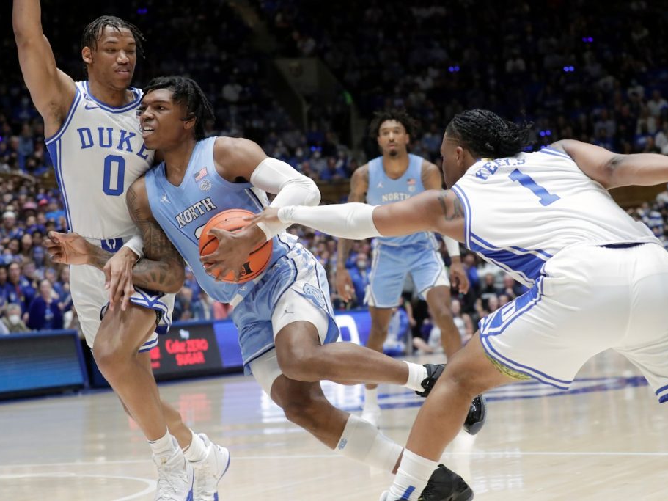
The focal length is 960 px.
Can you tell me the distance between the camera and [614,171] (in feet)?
12.1

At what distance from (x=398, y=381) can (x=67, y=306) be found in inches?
374

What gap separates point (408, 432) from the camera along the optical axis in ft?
22.3

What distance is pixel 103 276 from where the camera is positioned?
498cm

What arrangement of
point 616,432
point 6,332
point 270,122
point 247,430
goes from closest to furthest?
point 616,432 < point 247,430 < point 6,332 < point 270,122

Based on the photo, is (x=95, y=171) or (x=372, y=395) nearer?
(x=95, y=171)

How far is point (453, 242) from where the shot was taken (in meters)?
8.46

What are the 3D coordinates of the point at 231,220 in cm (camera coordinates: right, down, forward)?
(-45, -13, 420)

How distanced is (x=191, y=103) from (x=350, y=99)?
21095 millimetres

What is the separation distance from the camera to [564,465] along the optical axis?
205 inches

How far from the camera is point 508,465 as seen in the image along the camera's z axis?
5331 millimetres

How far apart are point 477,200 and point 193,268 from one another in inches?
69.5

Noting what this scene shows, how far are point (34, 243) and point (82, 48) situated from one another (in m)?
9.47

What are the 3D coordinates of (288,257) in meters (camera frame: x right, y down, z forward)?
(-0.22, 0.04, 4.69)

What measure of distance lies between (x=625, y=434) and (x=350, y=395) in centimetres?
414

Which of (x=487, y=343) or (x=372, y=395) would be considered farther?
(x=372, y=395)

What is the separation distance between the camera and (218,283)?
468 centimetres

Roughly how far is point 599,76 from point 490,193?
20.9 meters

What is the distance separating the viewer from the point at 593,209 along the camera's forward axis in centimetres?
357

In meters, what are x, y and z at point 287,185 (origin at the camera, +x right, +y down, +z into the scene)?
(-0.21, -0.30, 4.39)

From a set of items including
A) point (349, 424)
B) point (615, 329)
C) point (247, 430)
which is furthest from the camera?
point (247, 430)

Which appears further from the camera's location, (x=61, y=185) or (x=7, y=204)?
(x=7, y=204)

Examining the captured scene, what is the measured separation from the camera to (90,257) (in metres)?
4.68
